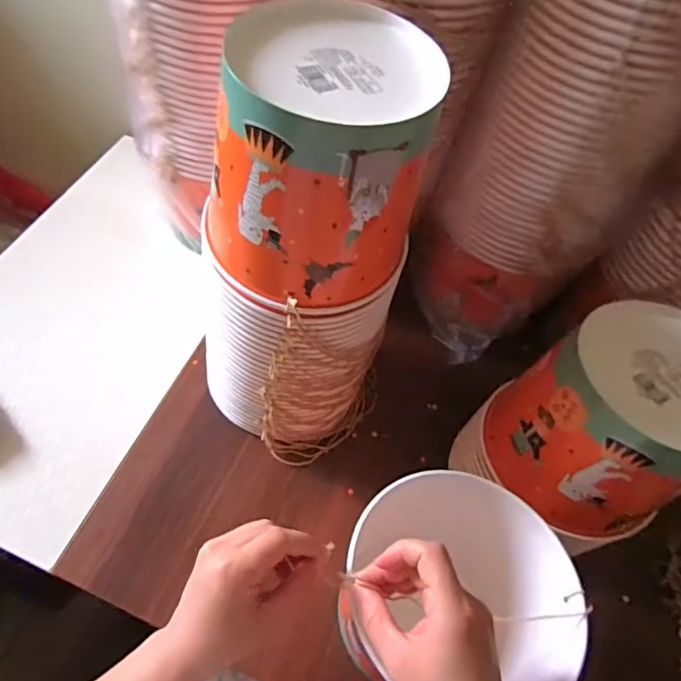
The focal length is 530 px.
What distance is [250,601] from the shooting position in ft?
1.01

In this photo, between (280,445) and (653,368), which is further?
(280,445)

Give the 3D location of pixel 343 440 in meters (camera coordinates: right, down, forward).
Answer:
(0.001, 0.108, 0.562)

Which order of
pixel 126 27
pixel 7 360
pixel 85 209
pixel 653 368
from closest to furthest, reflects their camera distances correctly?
1. pixel 653 368
2. pixel 126 27
3. pixel 7 360
4. pixel 85 209

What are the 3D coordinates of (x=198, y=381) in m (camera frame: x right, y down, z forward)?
(-0.162, 0.047, 0.577)

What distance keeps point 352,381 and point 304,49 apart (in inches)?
10.83

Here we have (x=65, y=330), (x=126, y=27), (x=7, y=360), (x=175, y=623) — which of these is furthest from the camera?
(x=65, y=330)

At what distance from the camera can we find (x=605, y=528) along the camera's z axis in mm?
446

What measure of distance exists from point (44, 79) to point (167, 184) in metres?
0.69

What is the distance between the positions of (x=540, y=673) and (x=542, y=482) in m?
0.14

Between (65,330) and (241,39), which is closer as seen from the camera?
(241,39)

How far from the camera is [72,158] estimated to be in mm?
1151

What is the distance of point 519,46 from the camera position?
443 millimetres

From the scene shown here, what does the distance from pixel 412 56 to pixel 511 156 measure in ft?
0.60

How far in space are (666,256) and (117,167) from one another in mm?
671

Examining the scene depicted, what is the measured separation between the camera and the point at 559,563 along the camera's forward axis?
39.7cm

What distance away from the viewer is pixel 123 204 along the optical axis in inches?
28.59

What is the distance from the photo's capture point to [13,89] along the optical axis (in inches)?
39.49

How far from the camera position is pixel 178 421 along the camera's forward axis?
21.46 inches

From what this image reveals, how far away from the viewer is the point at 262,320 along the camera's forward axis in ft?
1.31

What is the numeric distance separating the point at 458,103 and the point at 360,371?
24.6cm

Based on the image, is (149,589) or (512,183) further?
(512,183)

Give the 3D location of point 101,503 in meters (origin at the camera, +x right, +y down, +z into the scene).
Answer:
(-0.232, 0.158, 0.478)
